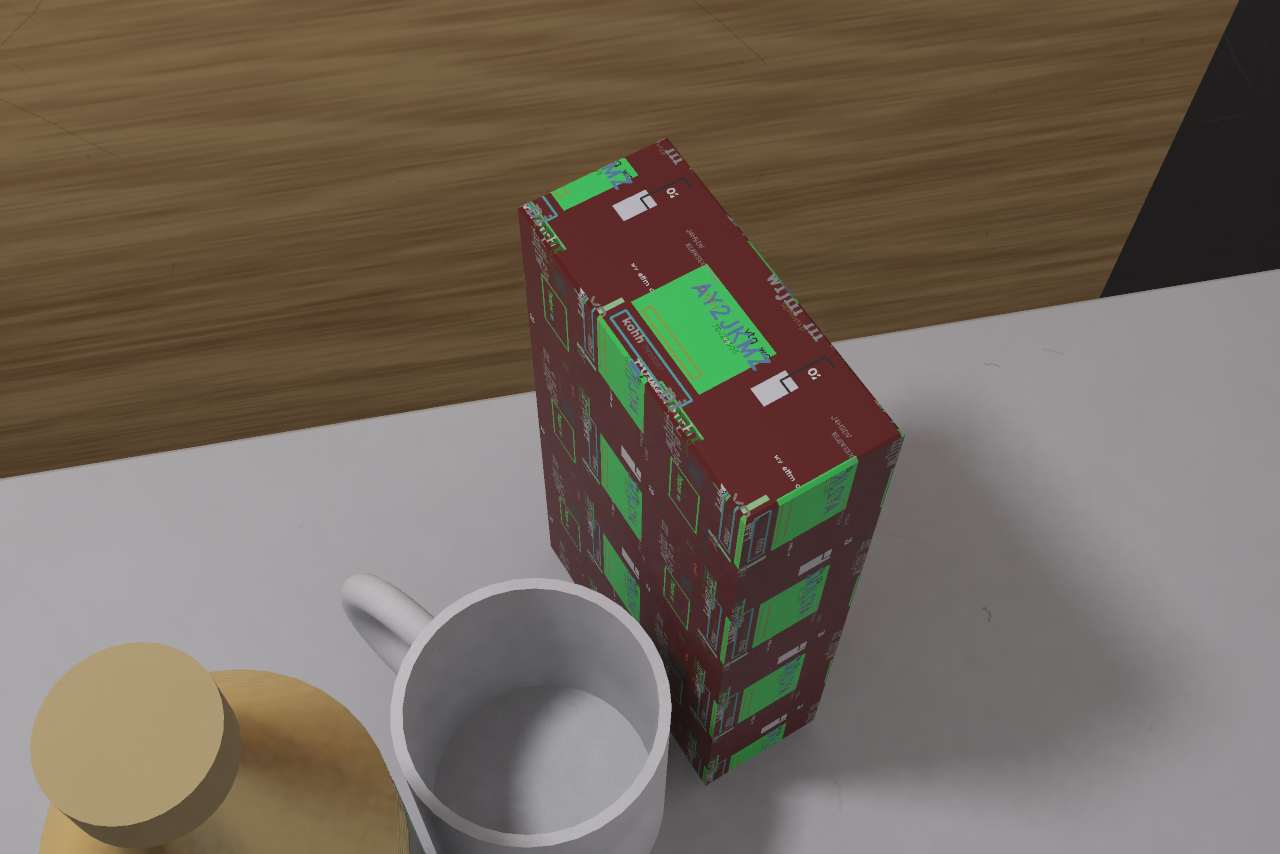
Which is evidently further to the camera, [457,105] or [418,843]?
[457,105]

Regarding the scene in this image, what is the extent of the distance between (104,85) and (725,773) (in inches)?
13.98

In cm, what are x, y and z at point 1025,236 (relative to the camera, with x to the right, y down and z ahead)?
(20.1, -10.0, 80.9)

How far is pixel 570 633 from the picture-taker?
42.2cm

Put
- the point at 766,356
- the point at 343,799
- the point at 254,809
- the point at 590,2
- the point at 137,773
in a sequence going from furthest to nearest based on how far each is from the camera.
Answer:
the point at 590,2 > the point at 766,356 > the point at 343,799 > the point at 254,809 > the point at 137,773

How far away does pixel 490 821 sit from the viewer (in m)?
0.440

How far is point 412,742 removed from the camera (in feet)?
1.309

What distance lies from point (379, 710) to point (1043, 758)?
0.197 m

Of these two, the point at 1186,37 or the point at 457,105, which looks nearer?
the point at 457,105

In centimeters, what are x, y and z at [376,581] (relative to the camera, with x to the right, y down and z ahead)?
(-7.0, 4.1, 41.1)

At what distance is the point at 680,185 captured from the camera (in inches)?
13.36

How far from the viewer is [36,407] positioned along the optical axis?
0.767m

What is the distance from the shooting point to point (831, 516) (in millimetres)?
324

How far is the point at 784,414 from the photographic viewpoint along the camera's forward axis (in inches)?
12.24

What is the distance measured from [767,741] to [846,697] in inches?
1.22

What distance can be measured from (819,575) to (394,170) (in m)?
0.377

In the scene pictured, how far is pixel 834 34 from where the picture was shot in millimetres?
647
